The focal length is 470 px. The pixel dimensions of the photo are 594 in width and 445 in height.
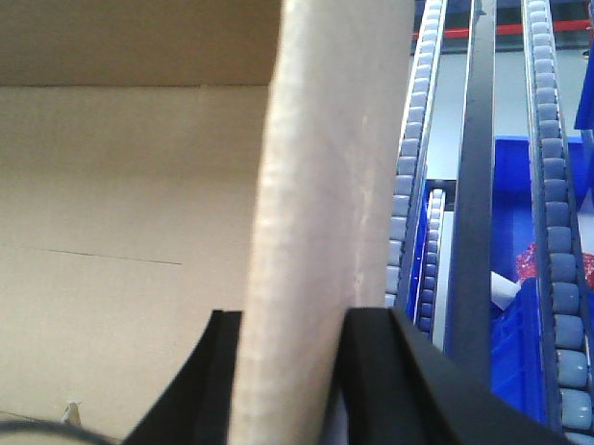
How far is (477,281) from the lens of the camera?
44.4cm

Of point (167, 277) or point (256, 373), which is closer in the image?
point (256, 373)

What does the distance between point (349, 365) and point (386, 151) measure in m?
0.080

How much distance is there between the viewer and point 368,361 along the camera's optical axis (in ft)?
0.302

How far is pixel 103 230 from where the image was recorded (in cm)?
36.0

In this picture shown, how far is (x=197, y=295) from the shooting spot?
1.086ft

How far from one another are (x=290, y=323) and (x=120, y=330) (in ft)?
0.988

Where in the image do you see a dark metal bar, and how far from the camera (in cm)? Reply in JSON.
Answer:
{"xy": [470, 235], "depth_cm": 45.9}

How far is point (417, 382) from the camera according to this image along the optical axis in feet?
0.276

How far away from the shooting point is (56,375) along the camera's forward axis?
1.145ft

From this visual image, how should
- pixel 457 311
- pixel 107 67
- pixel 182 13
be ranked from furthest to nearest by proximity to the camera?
1. pixel 457 311
2. pixel 107 67
3. pixel 182 13

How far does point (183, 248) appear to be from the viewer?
0.340 metres

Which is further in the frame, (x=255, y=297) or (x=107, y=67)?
(x=107, y=67)

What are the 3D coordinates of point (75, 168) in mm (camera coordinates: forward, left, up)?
(377, 172, 42)

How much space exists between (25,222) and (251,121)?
19.8 cm

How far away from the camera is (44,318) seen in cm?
35.8

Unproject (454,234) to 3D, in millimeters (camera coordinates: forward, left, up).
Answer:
(463, -151, -11)

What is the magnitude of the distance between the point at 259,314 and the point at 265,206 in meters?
0.016
